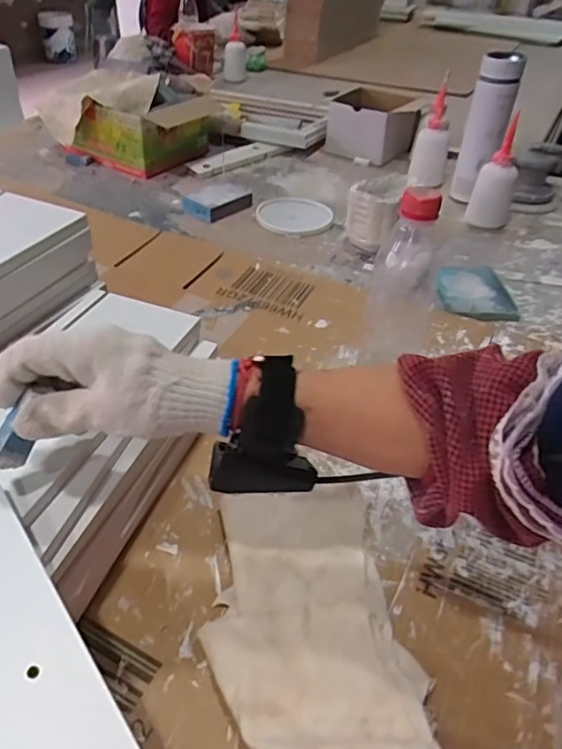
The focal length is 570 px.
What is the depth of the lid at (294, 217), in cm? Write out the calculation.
Endpoints: (255, 209), (333, 221)
Physical span ≈ 13.0 cm
Apparent span = √((333 - 255)² + (221 - 209)²) = 79 px
Depth = focal length · physical span / apparent span = 570 · 13.0 / 79 = 93.8 cm
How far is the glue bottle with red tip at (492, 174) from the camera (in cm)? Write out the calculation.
Endpoints: (520, 111), (480, 228)
Physical span ≈ 19.7 cm
Apparent span = √((520 - 480)² + (228 - 111)²) = 124 px
Depth = focal length · physical span / apparent span = 570 · 19.7 / 124 = 90.6 cm
